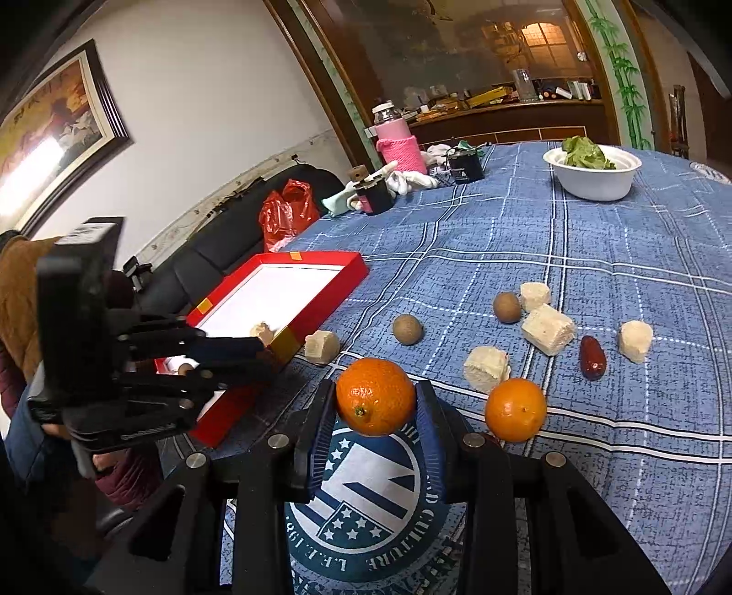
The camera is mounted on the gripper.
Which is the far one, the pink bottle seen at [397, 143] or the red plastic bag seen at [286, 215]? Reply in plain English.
Between the pink bottle seen at [397, 143] and the red plastic bag seen at [286, 215], the greater distance from the camera belongs to the red plastic bag.
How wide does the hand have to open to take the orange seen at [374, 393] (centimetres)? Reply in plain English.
The orange seen at [374, 393] is roughly 3.1 centimetres across.
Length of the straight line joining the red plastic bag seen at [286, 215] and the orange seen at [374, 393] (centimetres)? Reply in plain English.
From the red plastic bag seen at [286, 215] to the orange seen at [374, 393] it is 89.7 centimetres.
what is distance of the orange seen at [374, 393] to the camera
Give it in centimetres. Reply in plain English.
From the lens, the orange seen at [374, 393] is about 9.9 centimetres away.
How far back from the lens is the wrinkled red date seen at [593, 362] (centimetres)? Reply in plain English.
From the lens, the wrinkled red date seen at [593, 362] is about 11.2 centimetres away.
